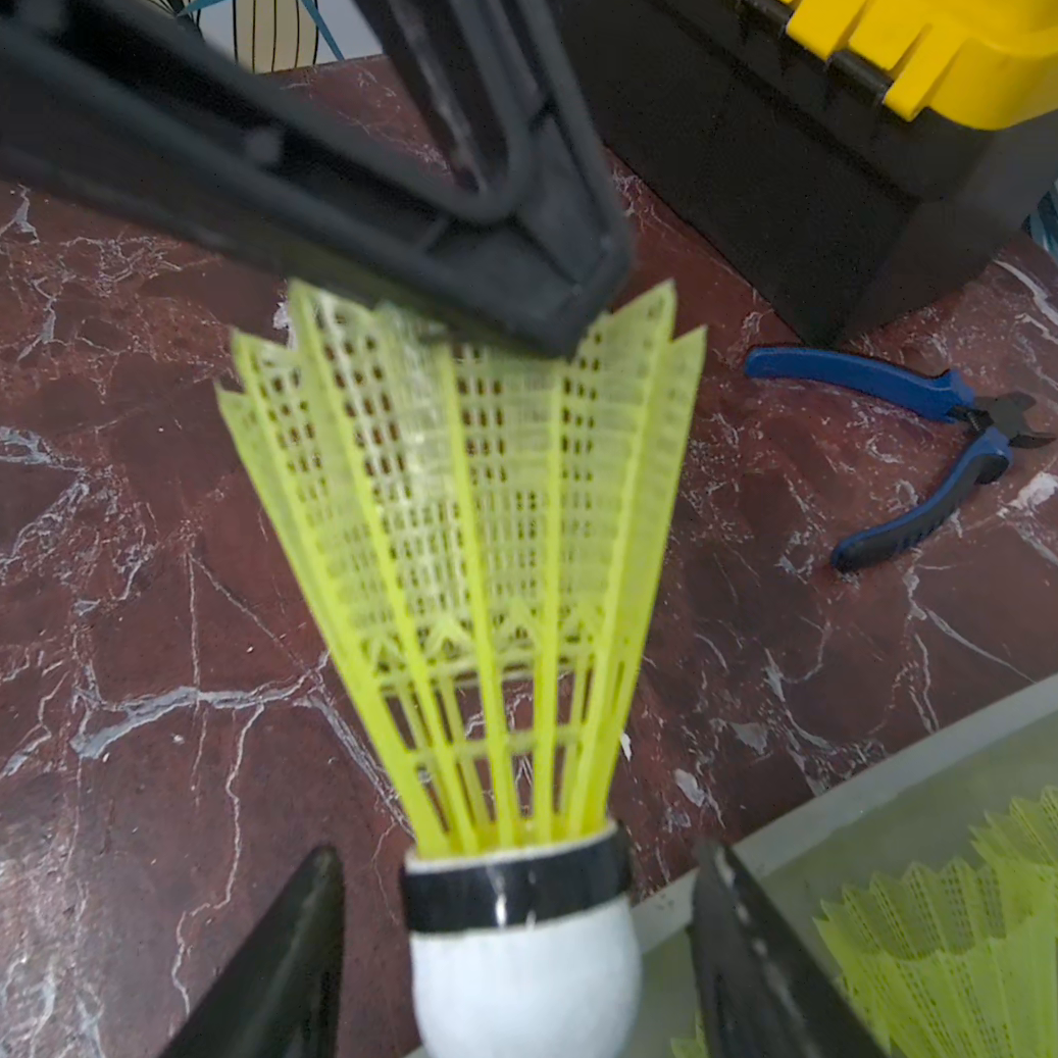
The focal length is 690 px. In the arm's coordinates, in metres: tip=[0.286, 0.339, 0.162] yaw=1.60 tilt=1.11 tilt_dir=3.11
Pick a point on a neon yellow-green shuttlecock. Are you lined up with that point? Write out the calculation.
Neon yellow-green shuttlecock: at (957, 943)
Where the gripper would land if lowered vertically: (520, 879)
Offset right in the picture ~ 0.138 m
Offset up in the picture ~ 0.005 m (measured parallel to the ground, though from here the point appears below the landing spot)
Picture right, in the arm's axes = (cos(yaw), sin(yaw)) = (cos(1.60), sin(1.60)) = (-0.029, 1.000)
Picture up, in the arm's axes = (-sin(yaw), cos(yaw)) = (-1.000, -0.029)
Move = offset right * picture right + offset up * picture up = 0.138 * (-0.029, 1.000) + 0.005 * (-1.000, -0.029) = (-0.009, 0.138) m
New position = tip + move = (0.286, 0.339) + (-0.009, 0.138) = (0.277, 0.477) m
Length of the move = sqrt((-0.009)**2 + 0.138**2) = 0.138 m
Lined up (within 0.02 m)? 0.138 >= 0.02, so no
